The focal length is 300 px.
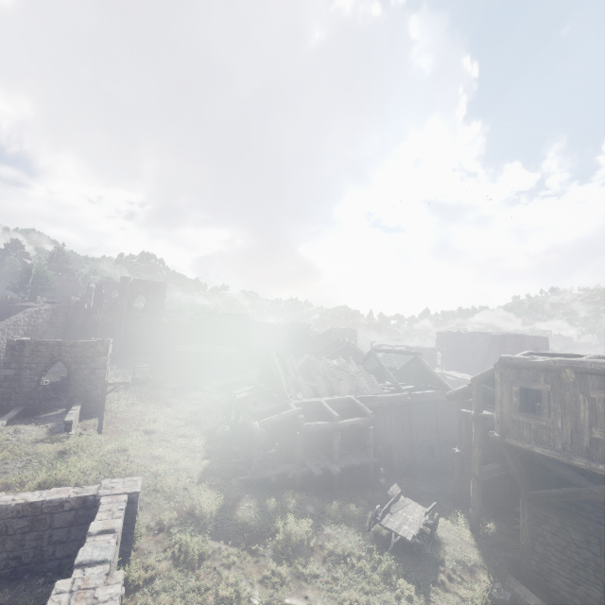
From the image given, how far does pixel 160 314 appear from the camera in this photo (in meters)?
44.3

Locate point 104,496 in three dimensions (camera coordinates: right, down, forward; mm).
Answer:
(-6537, 6412, 9984)

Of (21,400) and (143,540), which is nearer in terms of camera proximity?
(143,540)

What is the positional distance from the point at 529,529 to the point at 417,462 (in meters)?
9.41

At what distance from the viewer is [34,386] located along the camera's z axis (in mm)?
21391

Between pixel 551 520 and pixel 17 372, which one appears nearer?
pixel 551 520

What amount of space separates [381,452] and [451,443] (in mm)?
5977

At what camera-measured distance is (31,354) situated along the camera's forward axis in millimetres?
21453

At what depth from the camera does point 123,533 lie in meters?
10.1

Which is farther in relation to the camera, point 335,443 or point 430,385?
point 430,385

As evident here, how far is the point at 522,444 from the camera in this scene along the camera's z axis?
35.7 feet

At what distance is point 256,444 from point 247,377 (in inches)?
889

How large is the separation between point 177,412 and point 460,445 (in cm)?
2216

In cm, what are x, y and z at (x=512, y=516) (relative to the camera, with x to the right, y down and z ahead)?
(1151, 1171, 1655)

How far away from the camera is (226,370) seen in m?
40.2

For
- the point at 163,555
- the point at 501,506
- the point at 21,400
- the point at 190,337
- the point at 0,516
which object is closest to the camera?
the point at 0,516

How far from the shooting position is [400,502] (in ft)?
47.6

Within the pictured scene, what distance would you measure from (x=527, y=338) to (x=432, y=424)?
25447 mm

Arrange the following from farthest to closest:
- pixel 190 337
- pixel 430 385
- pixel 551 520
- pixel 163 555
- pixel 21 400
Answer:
pixel 190 337 > pixel 430 385 > pixel 21 400 > pixel 551 520 > pixel 163 555

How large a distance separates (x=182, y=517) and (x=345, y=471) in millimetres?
10800

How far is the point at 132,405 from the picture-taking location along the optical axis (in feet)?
89.4

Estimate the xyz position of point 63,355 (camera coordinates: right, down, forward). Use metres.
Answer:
(-17.63, 3.95, 22.34)

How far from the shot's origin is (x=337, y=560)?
11.7 metres
